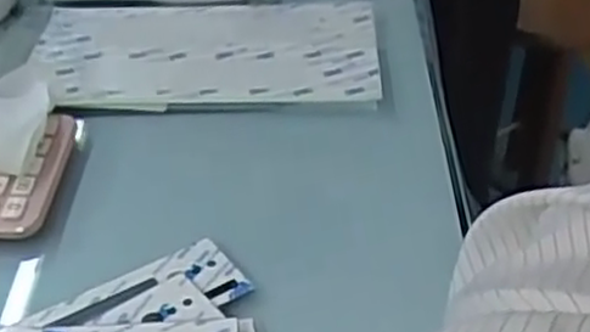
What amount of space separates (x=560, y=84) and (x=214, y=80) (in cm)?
89.6

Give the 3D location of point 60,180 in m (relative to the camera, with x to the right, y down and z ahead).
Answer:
(-0.129, 0.008, 0.478)

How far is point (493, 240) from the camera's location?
1.265 ft

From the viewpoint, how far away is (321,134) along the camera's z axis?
0.531m

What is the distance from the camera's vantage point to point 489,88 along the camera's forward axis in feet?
4.442

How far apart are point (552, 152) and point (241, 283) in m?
1.032

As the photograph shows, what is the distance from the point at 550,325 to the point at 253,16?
468 mm

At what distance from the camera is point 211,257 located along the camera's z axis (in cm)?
43.6

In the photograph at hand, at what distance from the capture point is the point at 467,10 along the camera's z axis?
1227 millimetres

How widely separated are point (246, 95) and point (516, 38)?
878 millimetres

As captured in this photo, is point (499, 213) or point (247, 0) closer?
point (499, 213)

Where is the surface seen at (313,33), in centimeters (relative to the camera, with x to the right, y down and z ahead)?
(1.2, -9.1, 61.1)

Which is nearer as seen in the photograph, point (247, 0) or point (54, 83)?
point (54, 83)

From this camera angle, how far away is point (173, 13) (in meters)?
0.638

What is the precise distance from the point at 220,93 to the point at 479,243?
0.718 ft

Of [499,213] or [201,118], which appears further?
[201,118]

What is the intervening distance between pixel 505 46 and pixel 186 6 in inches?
31.05

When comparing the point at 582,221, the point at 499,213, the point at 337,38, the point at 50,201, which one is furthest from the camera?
the point at 337,38

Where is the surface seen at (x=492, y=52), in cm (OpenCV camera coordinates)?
(28.1, -16.2, 130.8)

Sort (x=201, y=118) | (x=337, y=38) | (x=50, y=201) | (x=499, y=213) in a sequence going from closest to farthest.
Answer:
(x=499, y=213) → (x=50, y=201) → (x=201, y=118) → (x=337, y=38)

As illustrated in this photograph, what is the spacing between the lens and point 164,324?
395mm

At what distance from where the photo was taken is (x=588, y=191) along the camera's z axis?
34.7cm

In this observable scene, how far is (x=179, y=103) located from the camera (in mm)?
548
